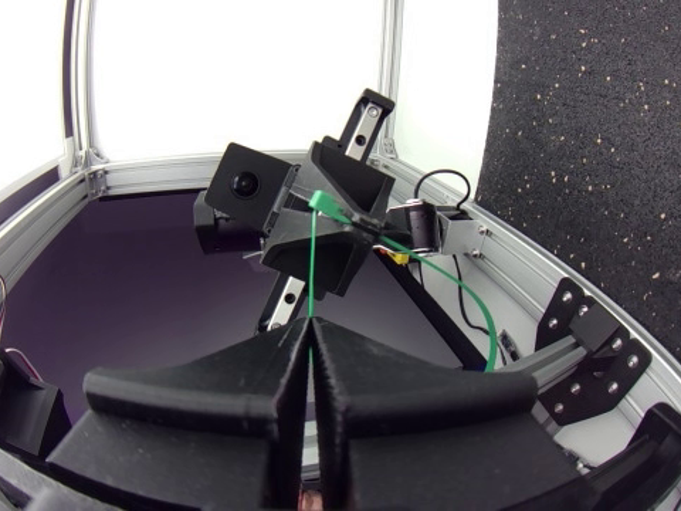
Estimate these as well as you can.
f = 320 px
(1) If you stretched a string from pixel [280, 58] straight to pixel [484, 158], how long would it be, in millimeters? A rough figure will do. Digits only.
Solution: 504
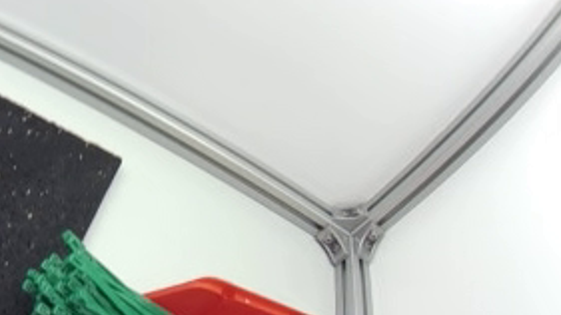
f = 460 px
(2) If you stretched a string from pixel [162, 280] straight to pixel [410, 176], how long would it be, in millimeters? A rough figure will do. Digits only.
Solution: 385
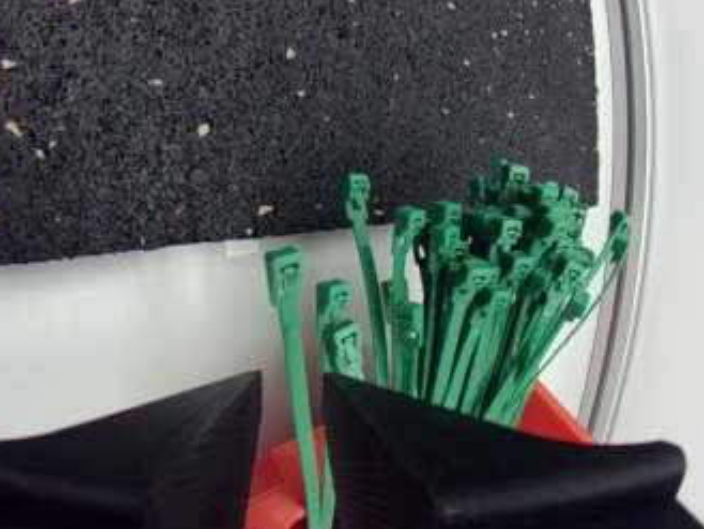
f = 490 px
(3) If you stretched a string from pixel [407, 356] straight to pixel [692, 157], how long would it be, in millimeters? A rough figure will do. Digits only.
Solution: 437
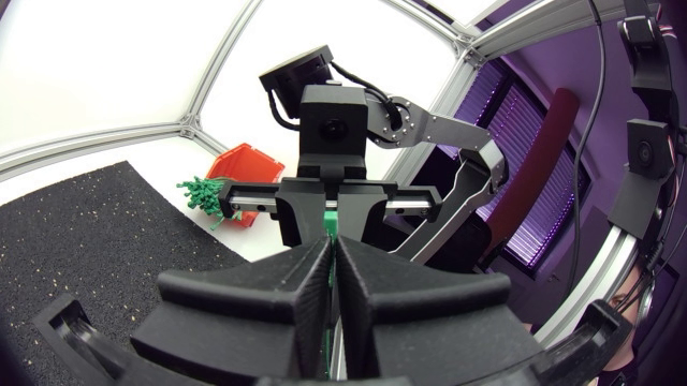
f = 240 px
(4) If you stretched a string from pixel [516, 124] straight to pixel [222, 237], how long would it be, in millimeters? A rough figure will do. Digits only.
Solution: 2938
